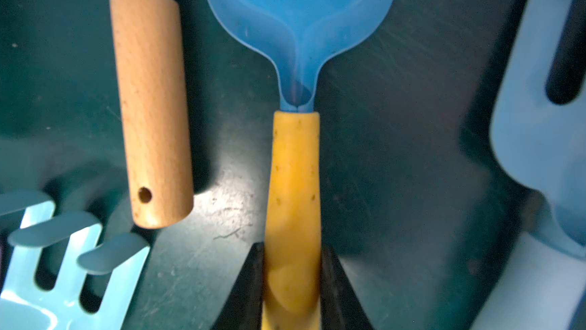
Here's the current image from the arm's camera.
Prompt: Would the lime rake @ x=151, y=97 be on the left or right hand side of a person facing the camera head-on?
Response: right

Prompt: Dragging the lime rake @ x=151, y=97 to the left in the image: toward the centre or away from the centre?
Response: away from the centre

